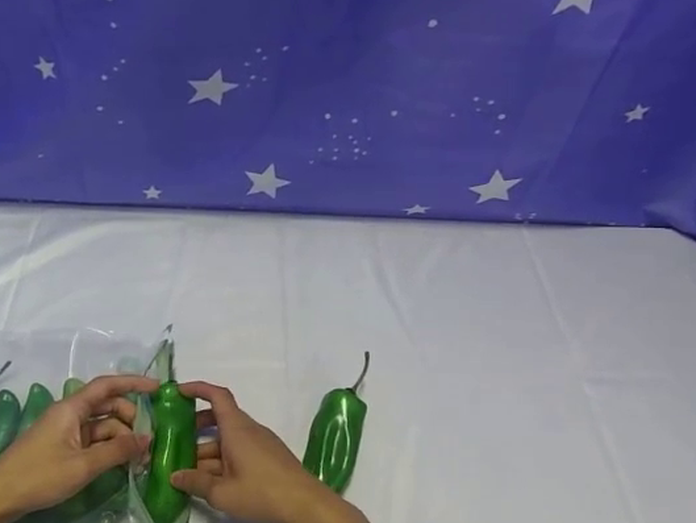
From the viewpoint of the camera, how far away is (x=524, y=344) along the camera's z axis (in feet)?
2.094

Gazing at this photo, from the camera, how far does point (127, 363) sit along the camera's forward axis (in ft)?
1.739

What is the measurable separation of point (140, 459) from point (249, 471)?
0.083m

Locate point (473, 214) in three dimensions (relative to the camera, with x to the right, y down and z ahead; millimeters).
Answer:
(138, -57, 734)

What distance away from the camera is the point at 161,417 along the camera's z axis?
1.500ft

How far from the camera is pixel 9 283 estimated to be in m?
0.591

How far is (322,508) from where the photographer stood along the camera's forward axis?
382 mm

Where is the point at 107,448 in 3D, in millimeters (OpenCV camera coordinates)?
(-156, 135, 374)

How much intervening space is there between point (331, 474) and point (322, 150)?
353 millimetres

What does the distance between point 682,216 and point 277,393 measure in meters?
0.535

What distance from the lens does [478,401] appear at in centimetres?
57.8

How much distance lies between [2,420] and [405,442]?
340 mm

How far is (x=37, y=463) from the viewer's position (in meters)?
0.354

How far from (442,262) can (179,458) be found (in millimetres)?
388

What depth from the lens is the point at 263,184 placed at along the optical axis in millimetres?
666

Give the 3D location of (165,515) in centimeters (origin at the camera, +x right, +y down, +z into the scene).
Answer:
(-13.3, 20.7, 42.4)

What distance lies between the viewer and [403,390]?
0.575 m
